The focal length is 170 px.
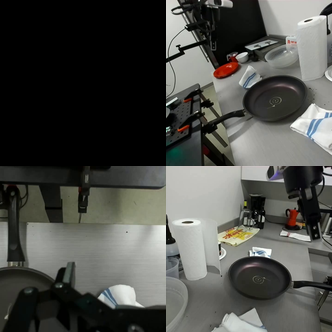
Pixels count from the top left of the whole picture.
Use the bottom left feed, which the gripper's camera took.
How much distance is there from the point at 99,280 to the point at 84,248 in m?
0.103

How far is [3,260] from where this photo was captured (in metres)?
0.479

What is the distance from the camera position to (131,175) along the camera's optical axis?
0.366 m

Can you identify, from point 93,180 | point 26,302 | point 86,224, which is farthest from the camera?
point 86,224

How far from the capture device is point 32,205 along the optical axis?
143.2 cm

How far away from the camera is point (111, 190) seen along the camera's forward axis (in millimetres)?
1446

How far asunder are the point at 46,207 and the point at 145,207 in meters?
0.986

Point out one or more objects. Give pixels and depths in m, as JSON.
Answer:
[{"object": "towel", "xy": [120, 295], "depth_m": 0.457}]

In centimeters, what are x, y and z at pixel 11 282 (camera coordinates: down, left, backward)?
(9.0, 19.4, -46.5)

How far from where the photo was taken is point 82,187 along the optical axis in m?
0.344

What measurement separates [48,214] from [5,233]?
0.395 meters

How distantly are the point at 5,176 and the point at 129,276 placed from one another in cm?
40.5

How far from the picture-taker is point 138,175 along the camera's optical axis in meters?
0.367

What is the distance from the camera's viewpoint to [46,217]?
1.416 metres

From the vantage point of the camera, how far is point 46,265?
488 millimetres

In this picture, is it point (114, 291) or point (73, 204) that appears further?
point (73, 204)

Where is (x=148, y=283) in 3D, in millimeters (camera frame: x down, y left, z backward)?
(105, -197, -502)

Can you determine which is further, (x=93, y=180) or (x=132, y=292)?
(x=132, y=292)
